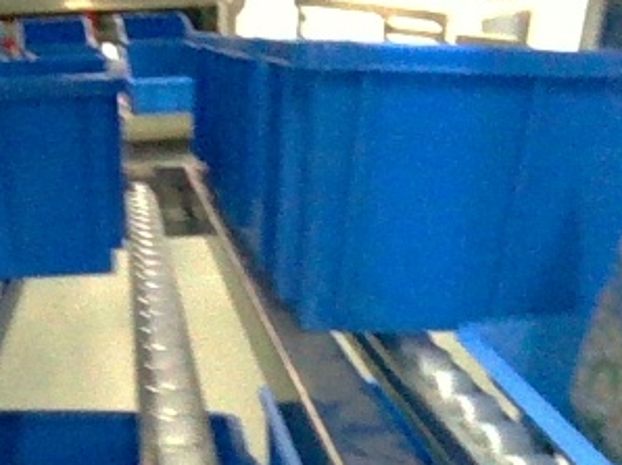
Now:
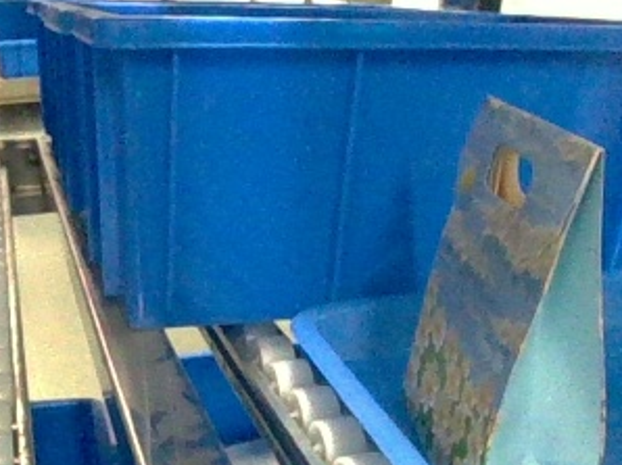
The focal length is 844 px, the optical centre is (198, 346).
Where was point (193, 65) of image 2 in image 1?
[379, 87]
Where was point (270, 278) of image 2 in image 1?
[436, 290]
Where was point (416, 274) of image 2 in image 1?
[580, 294]
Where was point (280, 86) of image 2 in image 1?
[460, 108]
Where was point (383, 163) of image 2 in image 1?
[552, 185]
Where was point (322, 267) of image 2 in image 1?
[486, 283]
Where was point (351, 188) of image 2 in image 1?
[520, 208]
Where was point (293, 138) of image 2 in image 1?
[468, 158]
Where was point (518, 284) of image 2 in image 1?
out of view
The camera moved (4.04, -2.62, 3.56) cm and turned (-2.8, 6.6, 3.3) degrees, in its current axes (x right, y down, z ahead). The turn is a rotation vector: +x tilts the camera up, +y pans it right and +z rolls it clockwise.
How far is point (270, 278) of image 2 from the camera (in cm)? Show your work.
Match in image 1: (436, 290)
Lens distortion: small
Corrected for the turn = (436, 290) rotated by (2.8, -6.6, -3.3) degrees = (330, 240)
Shift in x = 330 - 270 = 60 px
Pixels from centre = 330 - 198 = 132 px
Depth = (focal length * move right - pixels from centre * move ahead) / shift = (844 * 4.04 - 132 * 3.56) / 60 = (3409.76 - 469.92) / 60 = 2939.84 / 60 = 49.0 cm
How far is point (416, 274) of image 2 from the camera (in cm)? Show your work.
Match in image 1: (580, 294)
Lens distortion: small
Corrected for the turn = (580, 294) rotated by (2.8, -6.6, -3.3) degrees = (465, 237)
Shift in x = 465 - 416 = 49 px
Pixels from centre = 465 - 198 = 267 px
Depth = (focal length * move right - pixels from centre * move ahead) / shift = (844 * 4.04 - 267 * 3.56) / 49 = (3409.76 - 950.52) / 49 = 2459.24 / 49 = 50.2 cm
